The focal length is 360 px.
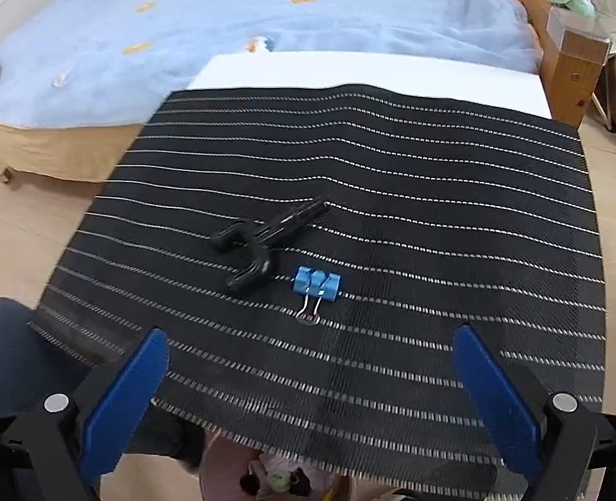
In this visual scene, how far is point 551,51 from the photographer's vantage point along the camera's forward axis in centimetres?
29.5

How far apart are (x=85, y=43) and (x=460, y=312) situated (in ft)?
3.64

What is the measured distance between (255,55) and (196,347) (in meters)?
0.34

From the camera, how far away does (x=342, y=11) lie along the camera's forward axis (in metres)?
0.55

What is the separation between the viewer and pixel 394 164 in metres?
0.26

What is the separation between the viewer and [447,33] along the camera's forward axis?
400mm

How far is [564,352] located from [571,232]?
88 mm

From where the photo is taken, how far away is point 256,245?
0.23m

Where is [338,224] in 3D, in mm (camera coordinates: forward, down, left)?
(240, -17, -20)

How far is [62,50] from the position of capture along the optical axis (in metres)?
0.79

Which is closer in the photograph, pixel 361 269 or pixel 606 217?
pixel 361 269

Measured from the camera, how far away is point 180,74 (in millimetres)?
525

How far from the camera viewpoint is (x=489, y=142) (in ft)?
0.84

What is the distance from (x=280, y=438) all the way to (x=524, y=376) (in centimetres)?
14.1

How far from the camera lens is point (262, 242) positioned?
8.97 inches

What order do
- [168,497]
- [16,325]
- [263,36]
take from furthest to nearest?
[168,497] → [263,36] → [16,325]

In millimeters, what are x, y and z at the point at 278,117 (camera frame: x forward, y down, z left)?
(311, -119, 26)

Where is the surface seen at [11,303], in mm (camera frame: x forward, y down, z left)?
(272, 59, 299)

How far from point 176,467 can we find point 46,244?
831 mm

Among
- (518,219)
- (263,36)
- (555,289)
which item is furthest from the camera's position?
(263,36)

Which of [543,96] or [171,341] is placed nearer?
[171,341]

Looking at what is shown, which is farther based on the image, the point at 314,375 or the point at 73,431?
the point at 314,375

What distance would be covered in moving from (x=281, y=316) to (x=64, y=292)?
19.5cm
